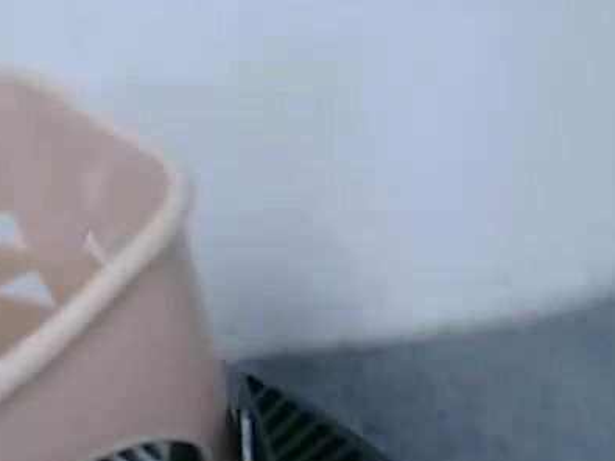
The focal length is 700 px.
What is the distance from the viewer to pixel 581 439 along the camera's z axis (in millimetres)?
343

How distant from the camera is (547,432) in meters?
0.346

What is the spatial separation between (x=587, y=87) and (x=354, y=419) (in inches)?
7.67

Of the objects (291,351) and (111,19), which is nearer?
(111,19)

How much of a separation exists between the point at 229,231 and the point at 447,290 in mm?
133

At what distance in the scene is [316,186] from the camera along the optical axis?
1.143ft

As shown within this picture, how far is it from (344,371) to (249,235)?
88 millimetres

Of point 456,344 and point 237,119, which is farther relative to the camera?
point 456,344

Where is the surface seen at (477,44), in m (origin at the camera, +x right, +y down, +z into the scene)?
(0.074, -0.081, 0.316)

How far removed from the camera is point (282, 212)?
35.6 cm

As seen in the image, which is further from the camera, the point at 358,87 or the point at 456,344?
the point at 456,344

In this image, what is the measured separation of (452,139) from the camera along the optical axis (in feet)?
1.135

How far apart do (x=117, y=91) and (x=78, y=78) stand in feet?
0.056

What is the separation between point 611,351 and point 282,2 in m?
0.253

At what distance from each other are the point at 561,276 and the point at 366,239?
0.406ft

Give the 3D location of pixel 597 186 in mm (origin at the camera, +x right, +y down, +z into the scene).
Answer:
(153, -23, 380)

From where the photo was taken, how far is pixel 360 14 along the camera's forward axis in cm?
29.8

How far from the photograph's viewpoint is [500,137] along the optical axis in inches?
13.77

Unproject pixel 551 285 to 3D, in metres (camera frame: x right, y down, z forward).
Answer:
(0.142, 0.032, 0.414)

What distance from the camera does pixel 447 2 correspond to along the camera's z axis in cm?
30.1

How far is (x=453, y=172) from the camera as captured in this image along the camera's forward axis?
0.358 m
